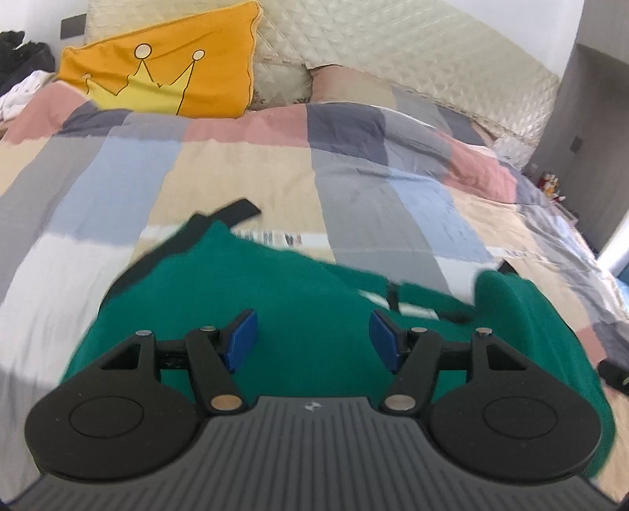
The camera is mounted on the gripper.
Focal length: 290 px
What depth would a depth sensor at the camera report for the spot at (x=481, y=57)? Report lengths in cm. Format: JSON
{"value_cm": 74}
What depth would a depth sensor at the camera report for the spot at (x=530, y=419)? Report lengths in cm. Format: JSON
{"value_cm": 4}
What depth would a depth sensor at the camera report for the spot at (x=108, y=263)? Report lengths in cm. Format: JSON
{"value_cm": 28}
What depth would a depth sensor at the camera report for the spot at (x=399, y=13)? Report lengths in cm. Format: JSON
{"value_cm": 66}
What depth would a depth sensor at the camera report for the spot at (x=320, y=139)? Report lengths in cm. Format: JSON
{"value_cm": 56}
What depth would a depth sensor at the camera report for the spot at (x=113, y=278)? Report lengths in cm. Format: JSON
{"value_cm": 26}
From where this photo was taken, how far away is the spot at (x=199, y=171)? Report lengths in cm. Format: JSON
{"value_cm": 43}
